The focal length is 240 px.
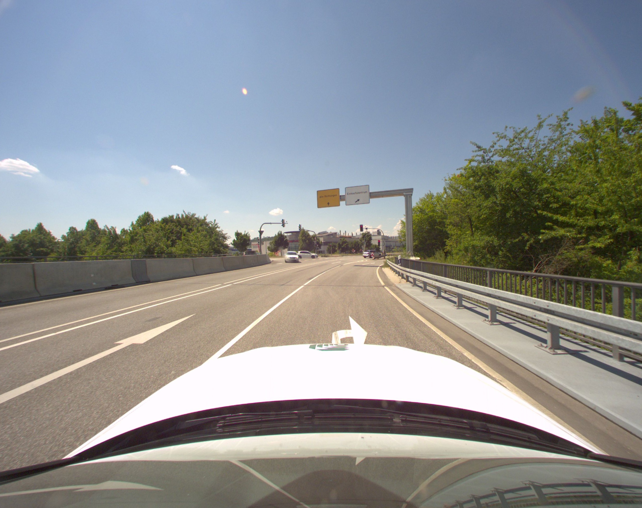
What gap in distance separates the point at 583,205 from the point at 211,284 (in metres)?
17.6

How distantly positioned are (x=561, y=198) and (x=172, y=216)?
122 feet

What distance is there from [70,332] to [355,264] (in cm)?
2649

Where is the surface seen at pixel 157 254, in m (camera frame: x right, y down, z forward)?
(-13.83, 0.14, 19.82)

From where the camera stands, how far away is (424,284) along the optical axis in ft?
33.9

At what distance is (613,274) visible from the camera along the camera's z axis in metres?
10.8

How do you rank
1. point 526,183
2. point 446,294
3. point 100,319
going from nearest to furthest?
point 100,319
point 446,294
point 526,183

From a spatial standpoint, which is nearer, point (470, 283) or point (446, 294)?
point (470, 283)

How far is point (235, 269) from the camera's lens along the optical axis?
809 inches

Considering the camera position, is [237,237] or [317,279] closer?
[317,279]

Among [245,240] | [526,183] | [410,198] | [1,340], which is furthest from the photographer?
[245,240]

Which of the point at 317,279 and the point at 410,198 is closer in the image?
the point at 317,279

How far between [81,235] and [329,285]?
51.1 m

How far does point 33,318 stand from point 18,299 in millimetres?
3180

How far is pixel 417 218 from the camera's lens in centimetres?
2542

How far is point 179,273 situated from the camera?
14.5 meters

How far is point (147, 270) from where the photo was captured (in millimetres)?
12432

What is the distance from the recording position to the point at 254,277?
14843mm

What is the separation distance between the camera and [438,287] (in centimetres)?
745

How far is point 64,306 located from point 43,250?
5212 centimetres

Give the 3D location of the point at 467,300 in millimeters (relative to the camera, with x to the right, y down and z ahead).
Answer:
(4063, 1338, 6876)

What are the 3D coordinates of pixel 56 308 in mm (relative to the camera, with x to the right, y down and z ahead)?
(-7455, 1542, 6658)

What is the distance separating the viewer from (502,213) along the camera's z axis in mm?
13760
